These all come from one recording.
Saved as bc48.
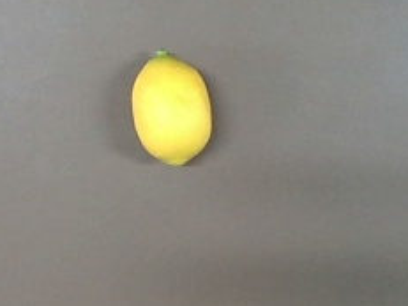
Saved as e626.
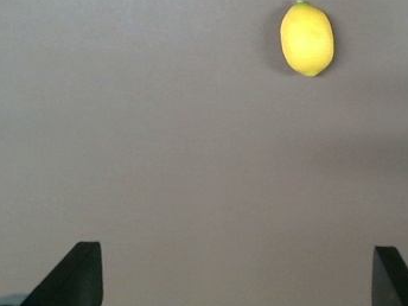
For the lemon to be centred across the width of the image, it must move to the left.
